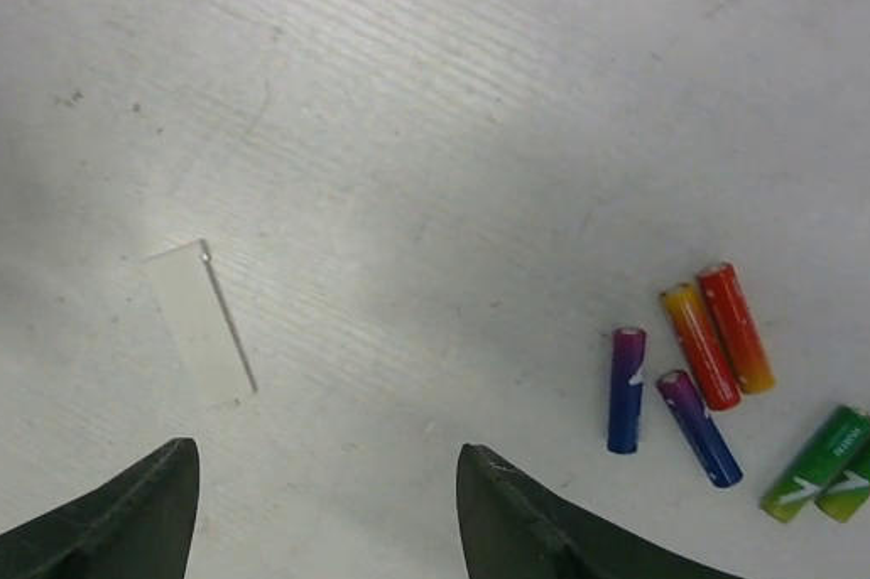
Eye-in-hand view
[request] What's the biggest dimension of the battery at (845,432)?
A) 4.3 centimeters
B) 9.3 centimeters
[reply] A)
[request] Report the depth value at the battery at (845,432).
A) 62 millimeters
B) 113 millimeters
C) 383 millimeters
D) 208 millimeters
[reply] D)
